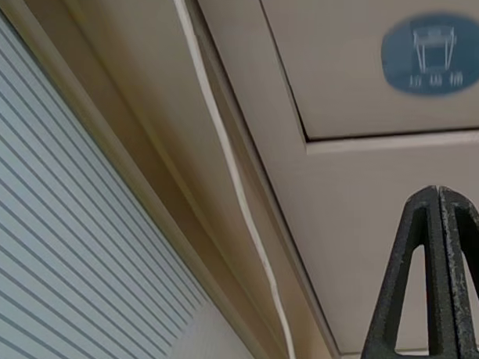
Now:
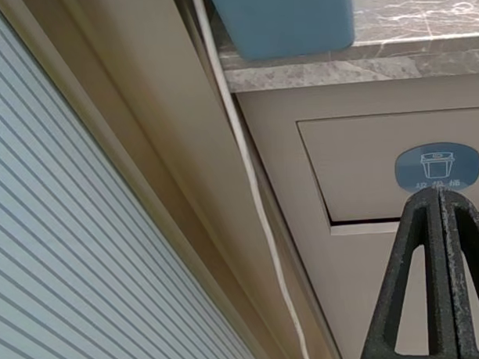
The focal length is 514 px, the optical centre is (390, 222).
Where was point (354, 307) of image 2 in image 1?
[340, 257]
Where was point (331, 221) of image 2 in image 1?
[306, 137]
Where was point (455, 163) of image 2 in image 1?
[457, 45]
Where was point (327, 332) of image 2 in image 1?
[309, 289]
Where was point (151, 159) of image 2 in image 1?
out of view
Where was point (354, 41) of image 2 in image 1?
out of view
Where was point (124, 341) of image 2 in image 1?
[3, 239]
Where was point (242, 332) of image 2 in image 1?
[199, 274]
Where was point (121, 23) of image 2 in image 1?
out of view
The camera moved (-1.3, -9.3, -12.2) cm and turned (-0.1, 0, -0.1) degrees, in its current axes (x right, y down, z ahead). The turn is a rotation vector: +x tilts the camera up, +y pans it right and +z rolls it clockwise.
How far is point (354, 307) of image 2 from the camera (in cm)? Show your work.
In image 1: (340, 257)
Lens distortion: small
Without the rotation = (340, 257) rotated by (0.1, 0, 0.1) degrees = (340, 256)
Shift in y = 256 - 307 = -51 px
Pixels from centre = 256 - 222 = 34 px
Depth = (focal length × move down - pixels from centre × move ahead) / shift = (514 × (-9.3) - 34 × (-12.2)) / (-51) = (-4780.2 - (-414.8)) / (-51) = -4365.4 / (-51) = 85.6 cm
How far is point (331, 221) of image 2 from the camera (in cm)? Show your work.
In image 1: (306, 137)
Lens distortion: small
Without the rotation = (306, 137) rotated by (0.1, 0, 0.1) degrees = (306, 136)
Shift in y = 136 - 221 = -85 px
Pixels from centre = 136 - 222 = -86 px
Depth = (focal length × move down - pixels from centre × move ahead) / shift = (514 × (-9.3) - (-86) × (-12.2)) / (-85) = (-4780.2 - 1049.2) / (-85) = -5829.4 / (-85) = 68.6 cm
